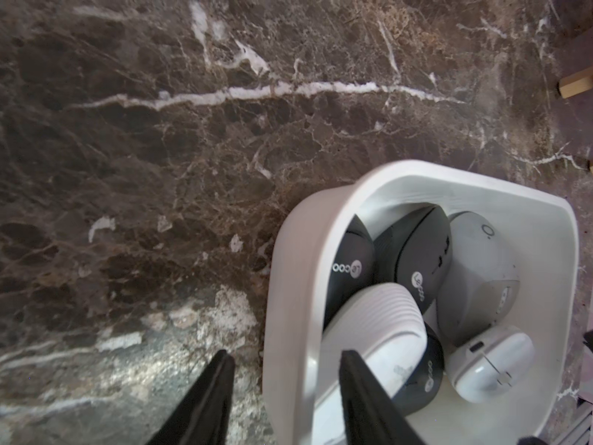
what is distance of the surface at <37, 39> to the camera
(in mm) 91 mm
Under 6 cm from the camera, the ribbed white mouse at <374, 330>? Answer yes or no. no
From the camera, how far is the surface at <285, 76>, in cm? 14.1 cm
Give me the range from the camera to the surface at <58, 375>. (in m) 0.102 m
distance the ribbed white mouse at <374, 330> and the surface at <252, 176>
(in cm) 9.4 cm
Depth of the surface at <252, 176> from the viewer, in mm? 137 mm
